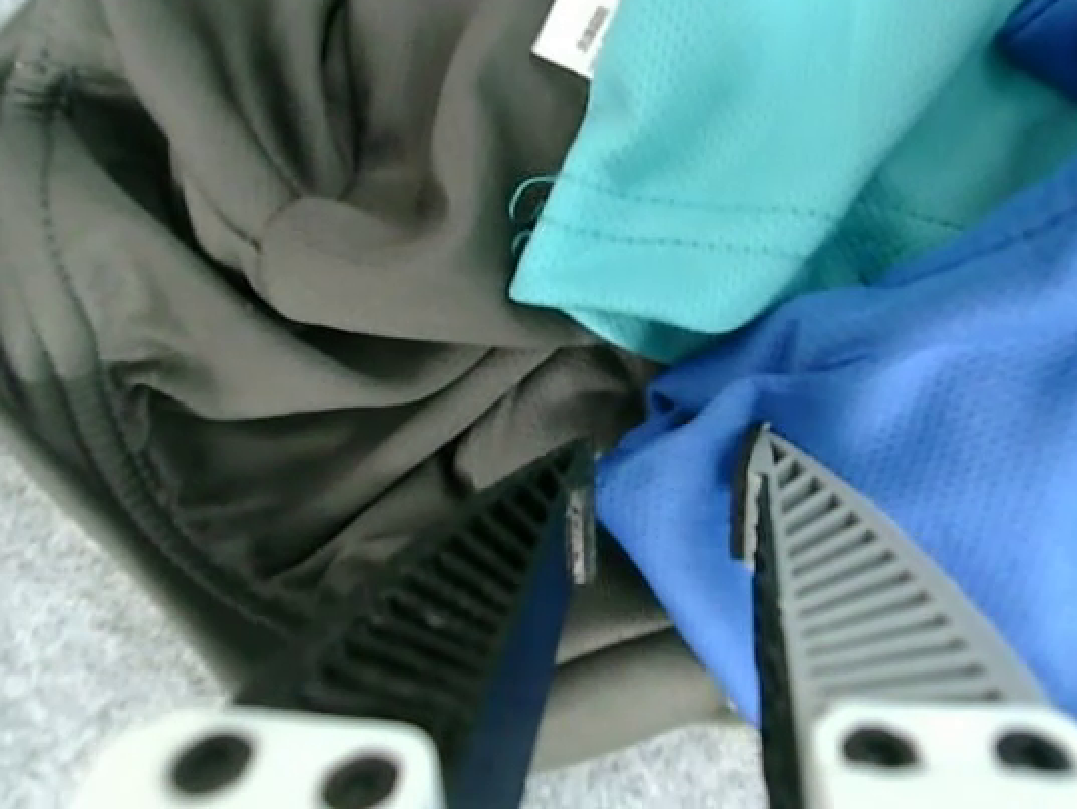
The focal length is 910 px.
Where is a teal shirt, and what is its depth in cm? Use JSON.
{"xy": [803, 65], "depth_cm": 12.3}
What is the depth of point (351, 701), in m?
0.081
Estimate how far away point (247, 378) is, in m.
0.143
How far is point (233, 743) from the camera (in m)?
0.074
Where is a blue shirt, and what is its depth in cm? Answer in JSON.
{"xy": [1041, 450], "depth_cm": 11.9}
